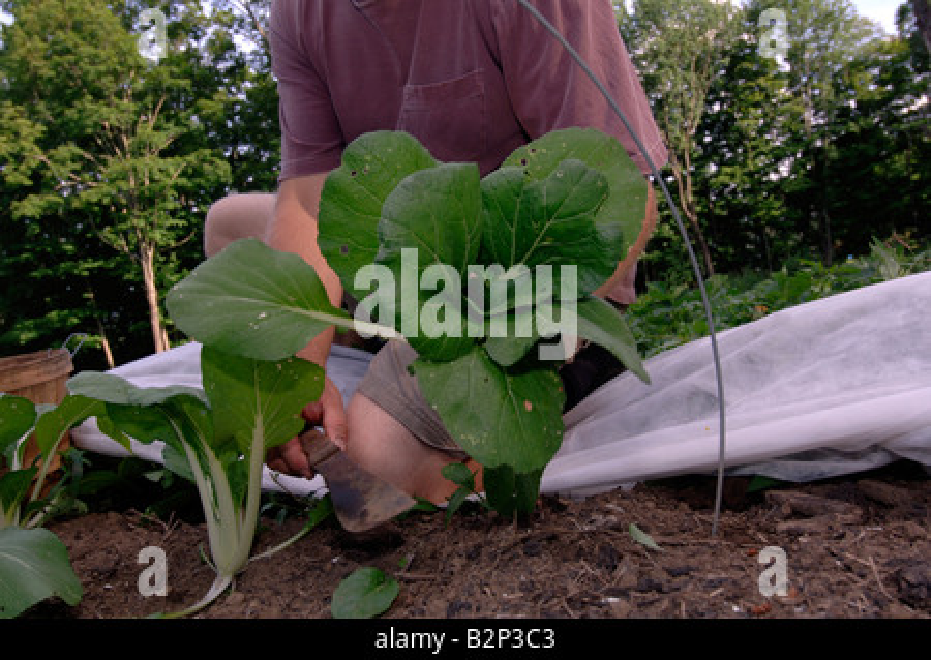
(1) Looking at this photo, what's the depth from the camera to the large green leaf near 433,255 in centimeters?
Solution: roughly 66 centimeters
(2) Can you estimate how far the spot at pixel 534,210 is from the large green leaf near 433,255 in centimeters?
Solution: roughly 9 centimeters
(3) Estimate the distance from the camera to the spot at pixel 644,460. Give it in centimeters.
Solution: roughly 93 centimeters
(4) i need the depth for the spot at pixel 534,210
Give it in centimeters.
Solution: roughly 67 centimeters
